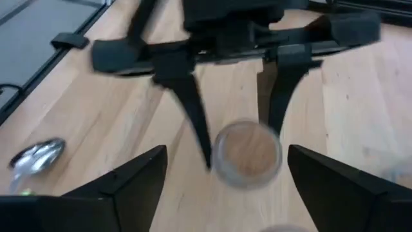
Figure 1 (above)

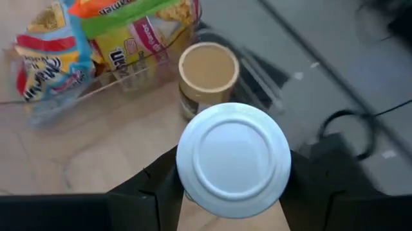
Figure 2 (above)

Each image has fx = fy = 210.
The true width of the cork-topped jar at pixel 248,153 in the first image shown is 0.039 m.
